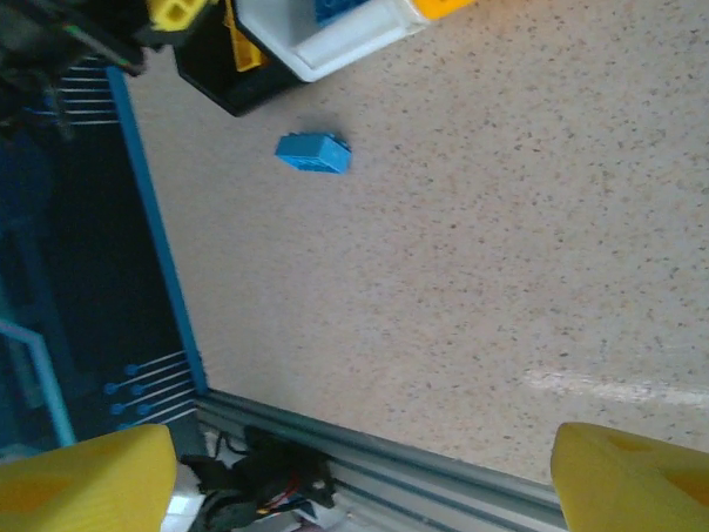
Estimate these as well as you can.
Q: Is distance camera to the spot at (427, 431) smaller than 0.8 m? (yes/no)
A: yes
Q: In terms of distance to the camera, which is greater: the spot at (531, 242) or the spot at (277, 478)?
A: spot at (277, 478)
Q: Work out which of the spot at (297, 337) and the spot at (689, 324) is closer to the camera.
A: spot at (689, 324)
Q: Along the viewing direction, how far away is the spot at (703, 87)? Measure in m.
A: 0.205
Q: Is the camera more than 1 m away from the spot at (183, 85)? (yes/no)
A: no
